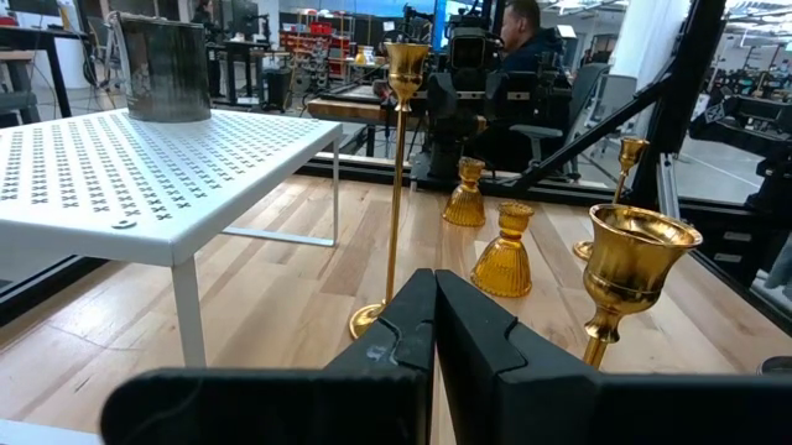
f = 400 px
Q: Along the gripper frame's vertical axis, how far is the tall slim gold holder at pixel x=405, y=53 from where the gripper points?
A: up by 7.2 cm
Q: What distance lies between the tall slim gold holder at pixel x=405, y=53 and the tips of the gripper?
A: approx 20.1 cm
